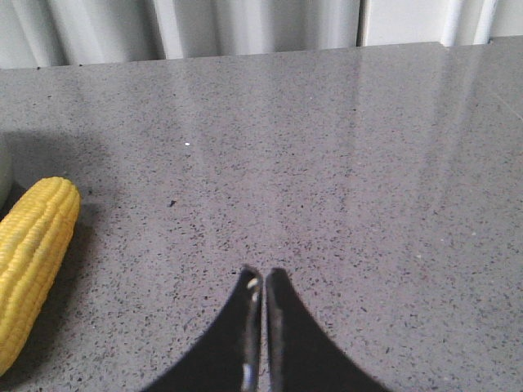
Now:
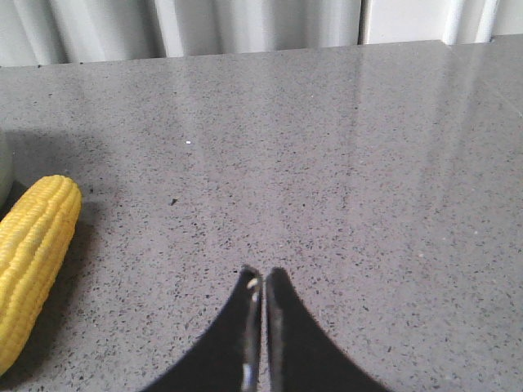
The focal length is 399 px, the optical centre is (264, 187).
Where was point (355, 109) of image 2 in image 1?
[354, 111]
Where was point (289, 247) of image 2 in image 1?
[288, 248]
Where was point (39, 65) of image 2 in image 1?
[38, 67]
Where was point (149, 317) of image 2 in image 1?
[147, 318]
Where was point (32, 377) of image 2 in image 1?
[30, 379]
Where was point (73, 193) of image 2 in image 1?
[71, 194]
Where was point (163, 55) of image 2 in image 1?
[163, 57]
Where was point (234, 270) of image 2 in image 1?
[233, 272]
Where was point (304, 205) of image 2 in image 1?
[302, 206]
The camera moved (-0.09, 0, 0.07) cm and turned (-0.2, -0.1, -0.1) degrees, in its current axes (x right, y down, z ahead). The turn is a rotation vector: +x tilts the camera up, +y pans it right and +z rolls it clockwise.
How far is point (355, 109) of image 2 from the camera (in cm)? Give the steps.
In image 1: (354, 111)
Lens distortion: small
With the camera's turn undone = (354, 111) rotated by (0.2, 0.1, 0.1) degrees = (355, 110)
Shift in y = 110 - 109 = 1 px, too small to triangulate
Depth by eye ≈ 46.1 cm
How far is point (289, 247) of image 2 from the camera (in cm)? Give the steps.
In image 1: (288, 248)
Lens distortion: small
With the camera's turn undone = (288, 248) rotated by (0.2, 0.1, 0.1) degrees = (289, 247)
Shift in x = 289 - 289 = 0 px, too small to triangulate
Depth by eye ≈ 29.7 cm
